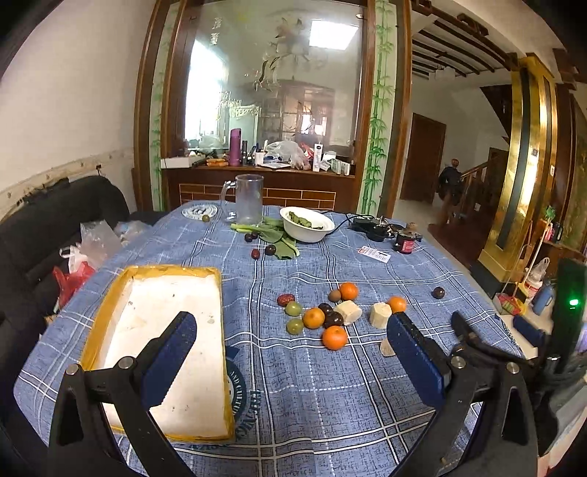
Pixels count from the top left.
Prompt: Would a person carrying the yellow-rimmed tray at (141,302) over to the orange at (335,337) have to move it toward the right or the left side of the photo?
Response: Right

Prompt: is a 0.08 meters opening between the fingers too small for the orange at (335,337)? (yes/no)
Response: No

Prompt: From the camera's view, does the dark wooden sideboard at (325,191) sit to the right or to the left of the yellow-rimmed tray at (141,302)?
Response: Right

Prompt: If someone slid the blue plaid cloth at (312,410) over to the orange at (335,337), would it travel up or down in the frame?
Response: Up

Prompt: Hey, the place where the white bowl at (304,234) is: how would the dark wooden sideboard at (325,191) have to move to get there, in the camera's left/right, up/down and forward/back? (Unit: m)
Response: 0.161 meters to the left, 0.294 meters down and 0.719 meters back

